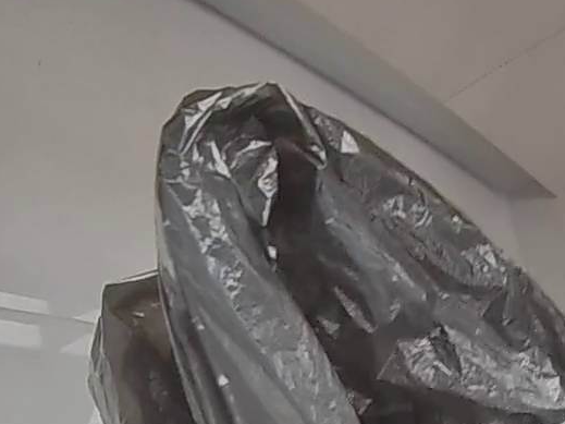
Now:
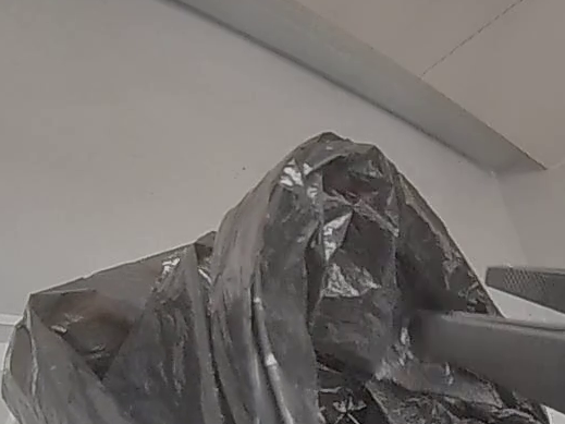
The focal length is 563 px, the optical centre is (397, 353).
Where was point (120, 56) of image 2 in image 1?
[163, 63]
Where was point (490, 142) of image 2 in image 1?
[505, 167]
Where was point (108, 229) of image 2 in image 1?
[144, 230]
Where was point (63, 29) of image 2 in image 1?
[112, 33]
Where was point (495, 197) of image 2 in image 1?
[505, 220]
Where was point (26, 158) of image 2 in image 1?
[72, 157]
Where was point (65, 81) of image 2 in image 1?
[112, 84]
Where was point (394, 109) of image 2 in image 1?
[416, 130]
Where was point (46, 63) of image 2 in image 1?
[94, 66]
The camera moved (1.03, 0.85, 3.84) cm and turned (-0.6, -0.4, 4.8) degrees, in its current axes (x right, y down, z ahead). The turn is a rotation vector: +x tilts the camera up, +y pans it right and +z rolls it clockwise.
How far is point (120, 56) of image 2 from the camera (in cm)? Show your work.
Match in image 1: (163, 63)
Lens distortion: too large to triangulate
Depth by eye ≈ 51.3 cm
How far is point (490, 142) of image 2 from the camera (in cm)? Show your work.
Match in image 1: (505, 167)
Lens distortion: too large to triangulate
Depth by eye ≈ 104.9 cm
